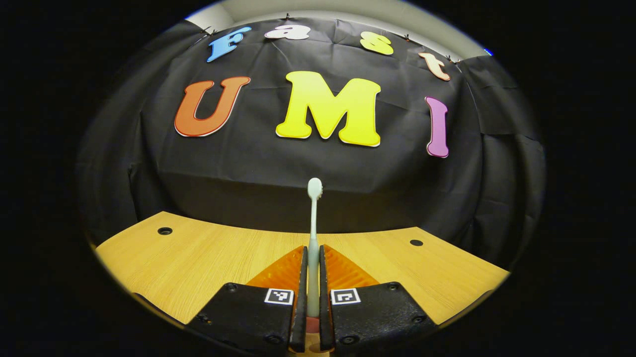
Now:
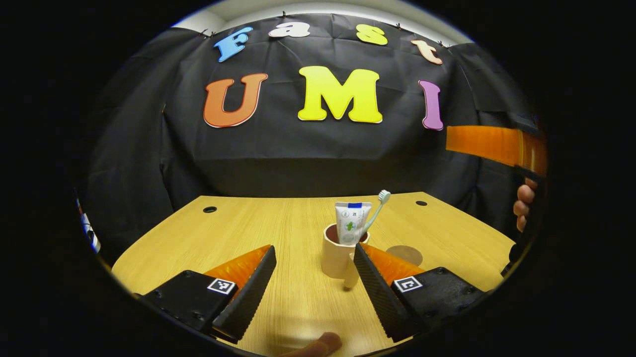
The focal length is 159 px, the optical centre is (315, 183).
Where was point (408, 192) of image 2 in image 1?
[401, 228]
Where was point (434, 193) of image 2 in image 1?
[430, 228]
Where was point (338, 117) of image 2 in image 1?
[325, 136]
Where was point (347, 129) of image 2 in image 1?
[335, 152]
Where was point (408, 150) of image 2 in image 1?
[406, 181]
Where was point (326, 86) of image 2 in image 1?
[315, 96]
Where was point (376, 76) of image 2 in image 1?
[377, 88]
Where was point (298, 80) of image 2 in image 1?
[283, 87]
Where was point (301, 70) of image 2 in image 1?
[288, 75]
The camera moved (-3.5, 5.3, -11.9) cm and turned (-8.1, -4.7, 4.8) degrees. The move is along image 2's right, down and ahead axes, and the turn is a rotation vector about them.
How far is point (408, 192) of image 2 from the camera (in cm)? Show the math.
In image 1: (401, 228)
Lens distortion: too large to triangulate
Depth by eye ≈ 66.2 cm
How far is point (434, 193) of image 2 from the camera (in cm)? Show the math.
In image 1: (430, 228)
Lens distortion: too large to triangulate
Depth by eye ≈ 65.2 cm
